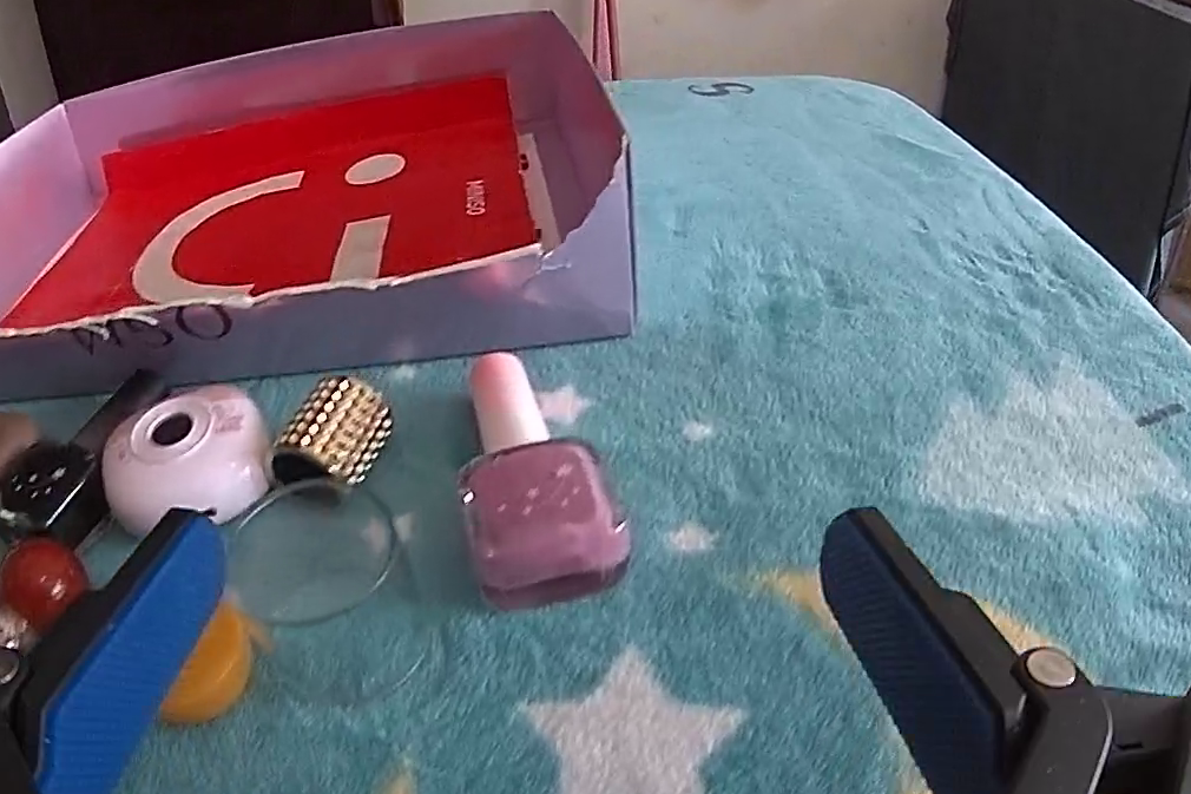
The pink nail polish bottle is approximately 3 centimetres in width.
The pink nail polish bottle sits 15 centimetres from the camera.
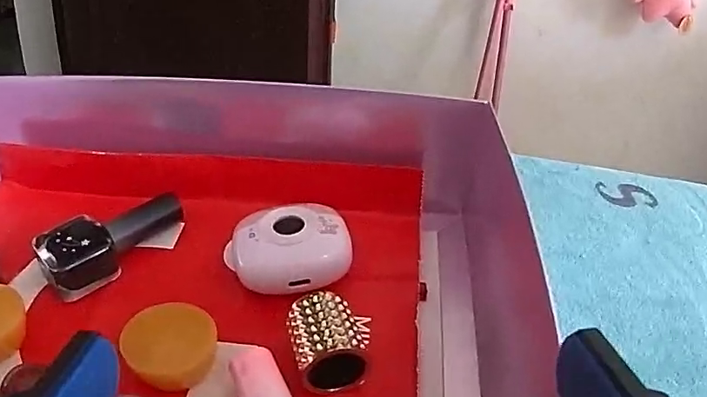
The gold studded cylinder is approximately 3 centimetres in width.
The gold studded cylinder sits 18 centimetres from the camera.
